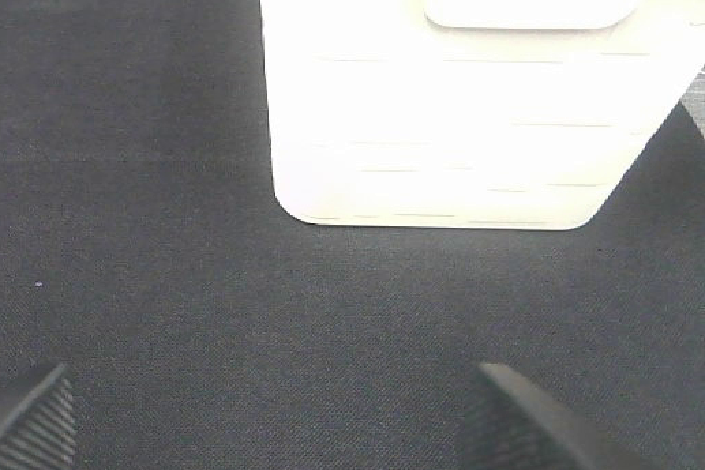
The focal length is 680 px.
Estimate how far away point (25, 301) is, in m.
0.416
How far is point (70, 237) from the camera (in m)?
0.447
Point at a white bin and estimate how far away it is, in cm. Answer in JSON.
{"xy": [473, 83], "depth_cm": 33.8}
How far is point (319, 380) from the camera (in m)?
0.384
